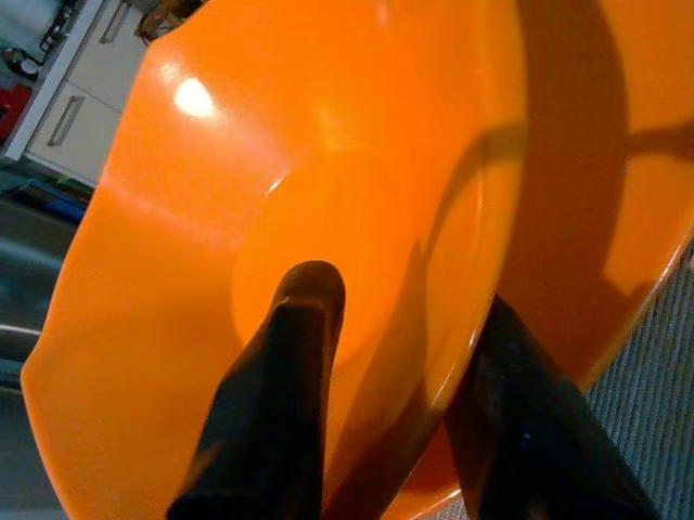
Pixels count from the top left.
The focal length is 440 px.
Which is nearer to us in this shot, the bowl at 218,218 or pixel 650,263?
pixel 650,263
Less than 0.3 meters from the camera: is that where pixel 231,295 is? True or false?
true
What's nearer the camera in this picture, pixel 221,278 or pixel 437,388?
pixel 437,388
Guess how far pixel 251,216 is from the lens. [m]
~0.211 meters
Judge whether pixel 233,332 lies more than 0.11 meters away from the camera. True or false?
true
